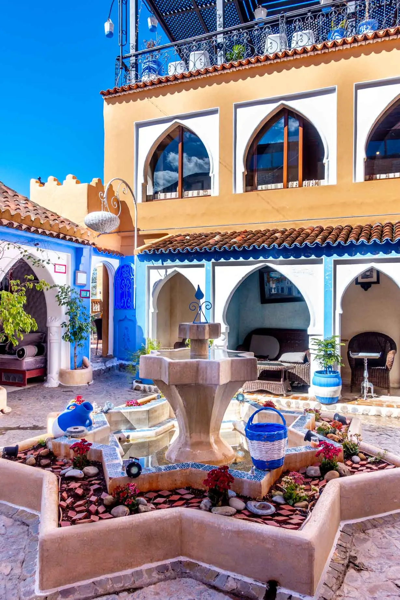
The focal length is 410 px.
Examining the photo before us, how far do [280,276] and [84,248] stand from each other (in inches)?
192

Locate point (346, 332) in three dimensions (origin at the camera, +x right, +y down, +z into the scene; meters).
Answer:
(3.49, 0.78, 9.78)

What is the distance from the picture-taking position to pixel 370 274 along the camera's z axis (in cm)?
945

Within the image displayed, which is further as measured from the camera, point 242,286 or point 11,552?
point 242,286

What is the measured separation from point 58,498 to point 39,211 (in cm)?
722

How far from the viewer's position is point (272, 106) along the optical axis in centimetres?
977

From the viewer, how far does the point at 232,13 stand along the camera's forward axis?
548 inches

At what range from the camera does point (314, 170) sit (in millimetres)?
9703

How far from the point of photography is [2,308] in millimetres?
6246

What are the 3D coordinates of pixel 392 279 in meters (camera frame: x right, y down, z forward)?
(3.56, -0.39, 7.60)

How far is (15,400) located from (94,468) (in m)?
4.57

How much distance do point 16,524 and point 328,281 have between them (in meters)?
6.47

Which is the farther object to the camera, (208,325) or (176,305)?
(176,305)

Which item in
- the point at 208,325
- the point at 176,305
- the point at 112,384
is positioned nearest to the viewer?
the point at 208,325

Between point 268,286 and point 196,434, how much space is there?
21.6 feet

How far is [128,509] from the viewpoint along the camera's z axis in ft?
10.7

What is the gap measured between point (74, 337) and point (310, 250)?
5430mm

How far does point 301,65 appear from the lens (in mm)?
9508

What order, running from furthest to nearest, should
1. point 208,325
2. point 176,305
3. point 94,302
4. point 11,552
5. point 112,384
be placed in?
point 94,302 → point 176,305 → point 112,384 → point 208,325 → point 11,552

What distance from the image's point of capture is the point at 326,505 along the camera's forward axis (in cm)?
320

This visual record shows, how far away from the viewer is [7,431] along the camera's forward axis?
6.07m

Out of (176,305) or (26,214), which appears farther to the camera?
(176,305)

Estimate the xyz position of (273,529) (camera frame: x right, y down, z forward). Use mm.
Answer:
(500, 1568, 2803)
